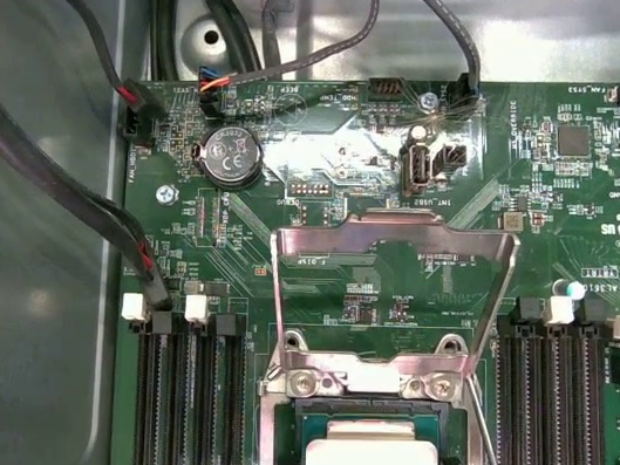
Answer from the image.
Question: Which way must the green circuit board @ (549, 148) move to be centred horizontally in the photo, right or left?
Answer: Left.

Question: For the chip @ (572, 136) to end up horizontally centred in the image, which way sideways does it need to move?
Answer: Left.

